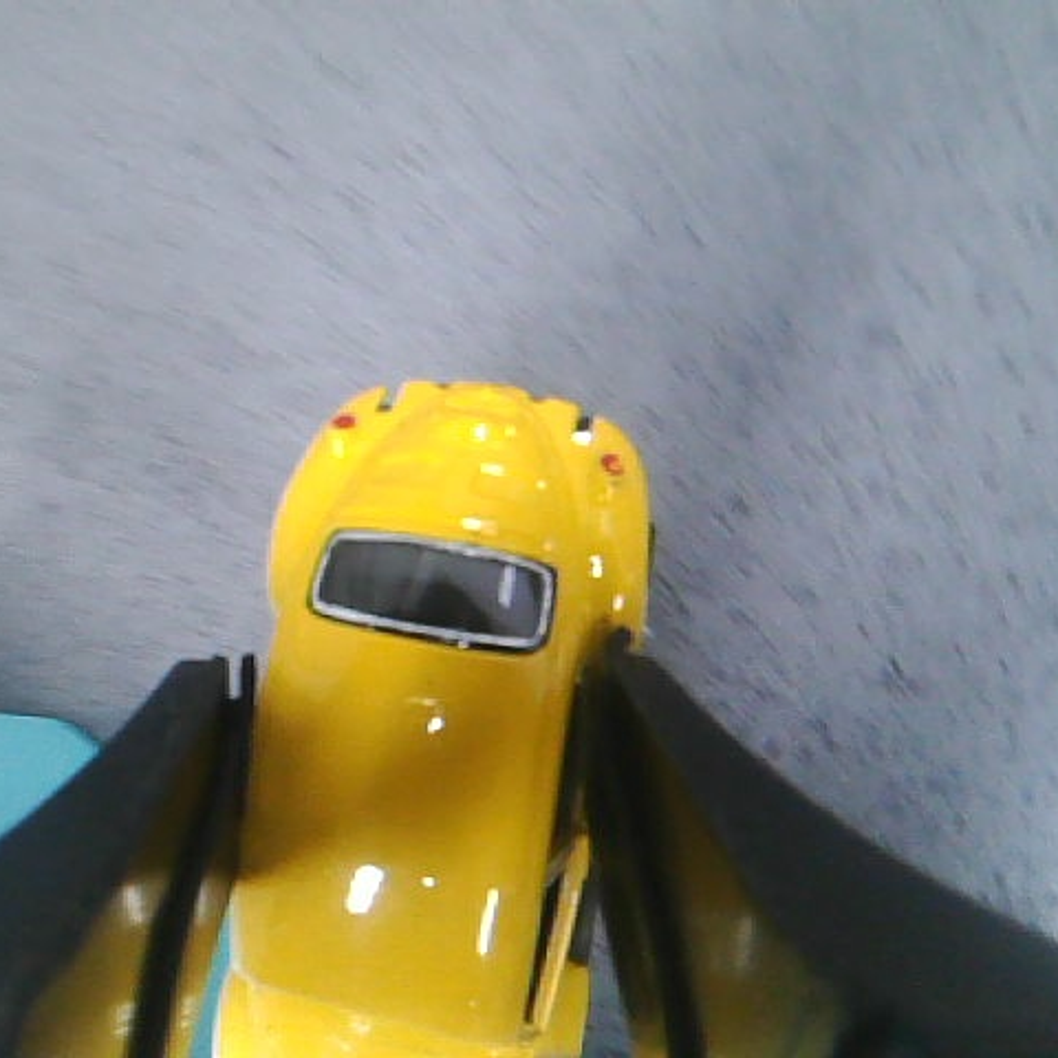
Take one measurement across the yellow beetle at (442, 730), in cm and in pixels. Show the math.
Physical span ≈ 3.3 cm
Endpoints: (261, 710), (566, 744)
Span in the image = √((566 - 261)² + (744 - 710)²) = 307 px
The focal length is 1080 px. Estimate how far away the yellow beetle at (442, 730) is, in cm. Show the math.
Distance from the camera = focal length × physical span / span in the image = 1080 × 3.3 / 307 = 11.6 cm
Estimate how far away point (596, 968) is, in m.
0.254
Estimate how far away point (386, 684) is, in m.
0.111
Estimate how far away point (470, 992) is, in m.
0.108
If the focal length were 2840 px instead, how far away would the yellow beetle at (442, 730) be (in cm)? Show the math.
Distance from the camera = focal length × physical span / span in the image = 2840 × 3.3 / 307 = 30.5 cm
